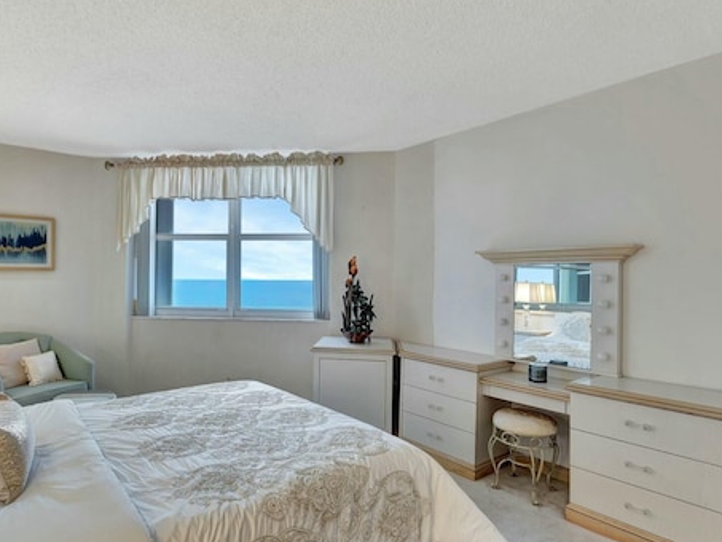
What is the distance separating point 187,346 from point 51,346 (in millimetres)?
1114

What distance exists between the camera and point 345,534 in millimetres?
1501

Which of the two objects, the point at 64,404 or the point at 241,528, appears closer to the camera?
the point at 241,528

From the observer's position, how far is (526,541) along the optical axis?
2276mm

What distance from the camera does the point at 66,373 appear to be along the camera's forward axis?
3.37 meters

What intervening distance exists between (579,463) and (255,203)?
3.32m

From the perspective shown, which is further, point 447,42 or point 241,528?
point 447,42

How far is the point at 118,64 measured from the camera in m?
2.35

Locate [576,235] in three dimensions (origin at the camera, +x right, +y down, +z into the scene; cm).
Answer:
(138, -22, 301)

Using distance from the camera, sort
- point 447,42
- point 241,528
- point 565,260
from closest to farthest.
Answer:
point 241,528 → point 447,42 → point 565,260

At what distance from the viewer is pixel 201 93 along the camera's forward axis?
8.96ft

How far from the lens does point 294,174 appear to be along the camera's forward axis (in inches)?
157

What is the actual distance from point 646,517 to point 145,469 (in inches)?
93.9

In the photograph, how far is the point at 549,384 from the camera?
2840 mm

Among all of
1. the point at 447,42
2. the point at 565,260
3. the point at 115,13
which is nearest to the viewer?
the point at 115,13

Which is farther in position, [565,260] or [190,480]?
[565,260]

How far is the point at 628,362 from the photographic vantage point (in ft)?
9.02

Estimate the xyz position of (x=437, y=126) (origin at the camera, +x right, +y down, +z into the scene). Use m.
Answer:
(0.57, -1.10, 3.52)

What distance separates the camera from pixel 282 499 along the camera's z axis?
4.58ft

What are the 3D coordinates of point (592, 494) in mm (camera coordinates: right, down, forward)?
(1239, 1219, 2439)

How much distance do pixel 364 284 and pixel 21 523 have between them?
10.4 feet

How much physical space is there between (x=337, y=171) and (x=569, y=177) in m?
1.91

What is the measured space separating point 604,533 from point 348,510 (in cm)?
166
